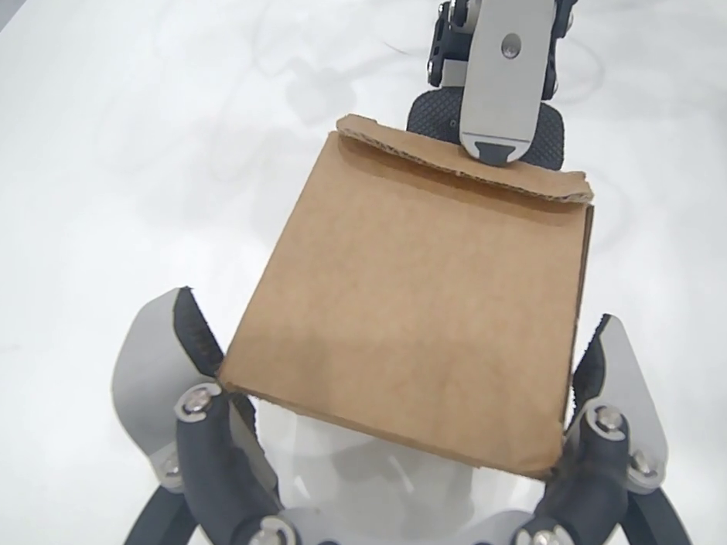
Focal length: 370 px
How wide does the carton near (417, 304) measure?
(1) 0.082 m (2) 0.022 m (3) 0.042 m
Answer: 1
